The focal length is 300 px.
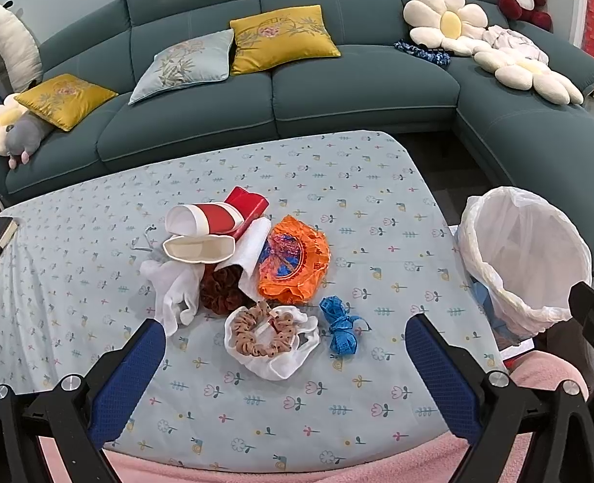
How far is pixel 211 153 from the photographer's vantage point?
61.8cm

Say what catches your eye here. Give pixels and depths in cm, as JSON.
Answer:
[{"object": "table", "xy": [233, 168], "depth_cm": 57.2}, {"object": "teal sofa", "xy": [330, 76], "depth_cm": 91.2}, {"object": "orange wrapper", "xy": [294, 261], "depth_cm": 39.9}, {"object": "white bag", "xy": [525, 256], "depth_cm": 46.3}, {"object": "blue crumpled strip", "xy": [338, 326], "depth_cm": 33.4}]

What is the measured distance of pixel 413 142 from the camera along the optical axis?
1.275m

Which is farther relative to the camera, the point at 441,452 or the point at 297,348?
the point at 297,348

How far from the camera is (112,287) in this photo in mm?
418

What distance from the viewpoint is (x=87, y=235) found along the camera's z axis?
0.501 m

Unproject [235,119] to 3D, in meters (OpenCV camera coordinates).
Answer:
(-0.201, -0.406, 0.924)

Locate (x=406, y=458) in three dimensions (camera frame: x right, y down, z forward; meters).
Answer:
(0.111, 0.215, 0.225)

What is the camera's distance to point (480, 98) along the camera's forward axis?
2.625 feet

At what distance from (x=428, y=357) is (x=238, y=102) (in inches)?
39.20

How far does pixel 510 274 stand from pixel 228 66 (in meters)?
1.131

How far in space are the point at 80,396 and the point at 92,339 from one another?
40.1 centimetres

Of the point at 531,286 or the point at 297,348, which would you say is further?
the point at 531,286

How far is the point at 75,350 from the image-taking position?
0.347 metres

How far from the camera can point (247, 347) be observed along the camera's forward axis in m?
0.307

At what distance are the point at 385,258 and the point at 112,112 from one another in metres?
1.254

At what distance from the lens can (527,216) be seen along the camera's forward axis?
42.5 cm

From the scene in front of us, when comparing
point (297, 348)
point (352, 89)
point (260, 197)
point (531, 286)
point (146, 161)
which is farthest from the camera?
point (146, 161)
